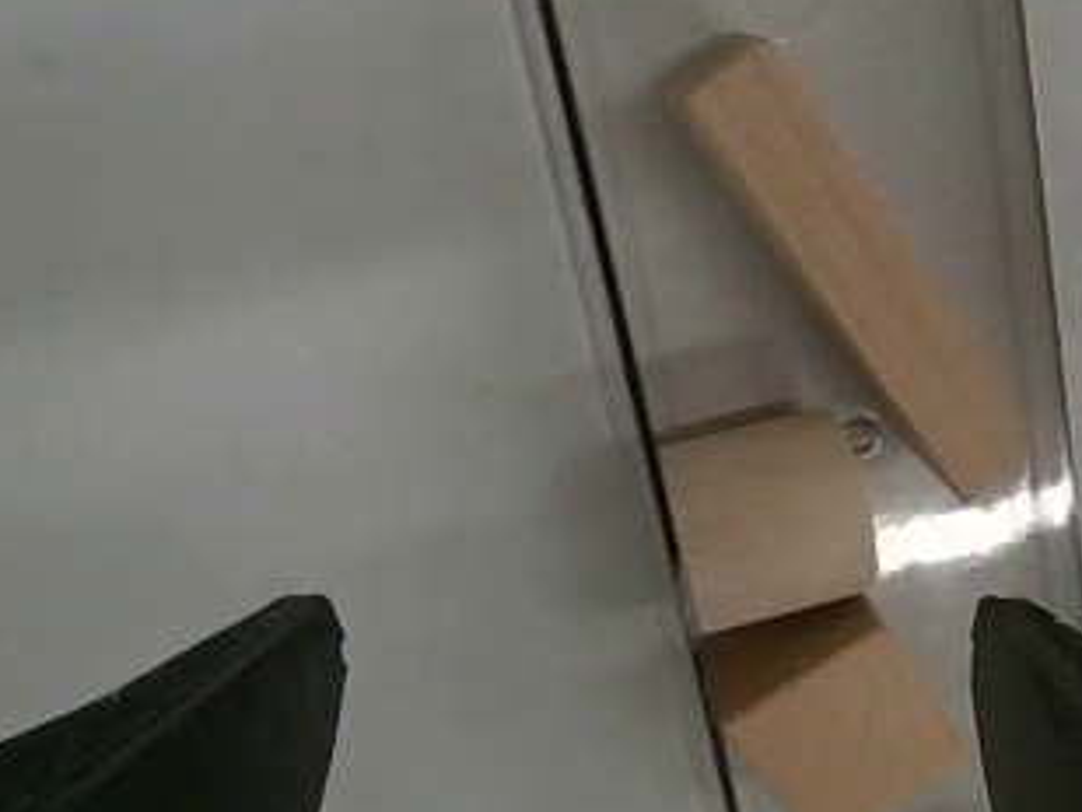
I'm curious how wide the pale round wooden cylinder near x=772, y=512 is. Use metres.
0.029
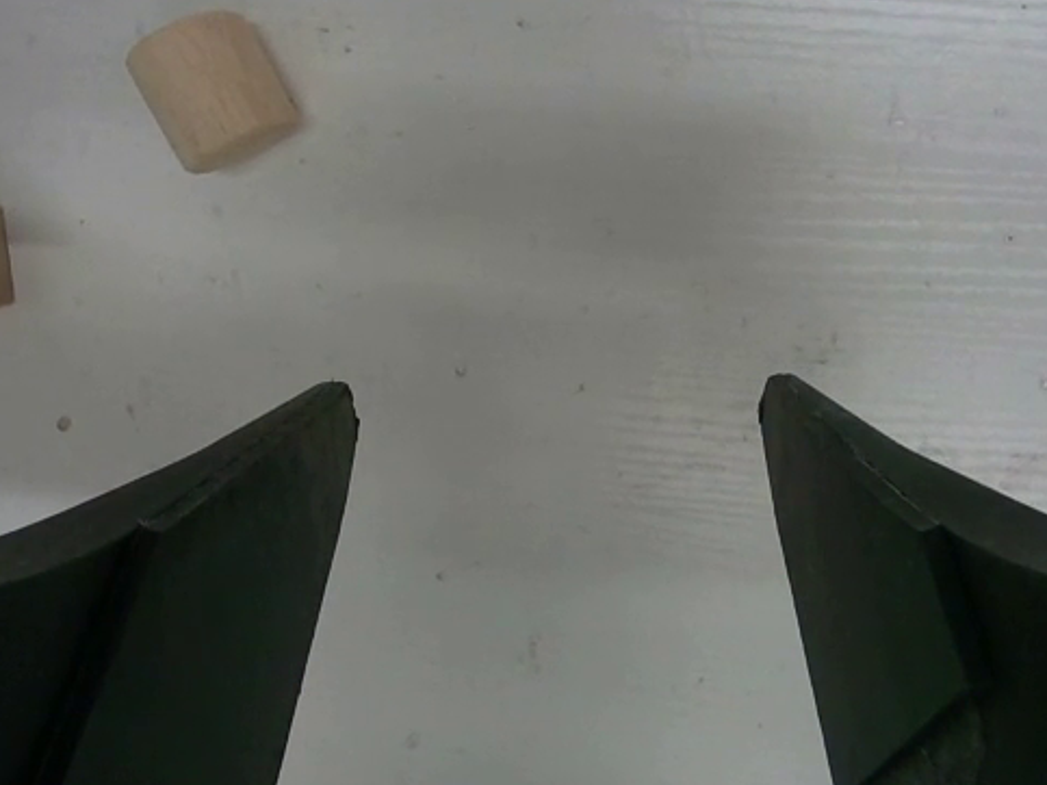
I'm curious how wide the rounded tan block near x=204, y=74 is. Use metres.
0.029
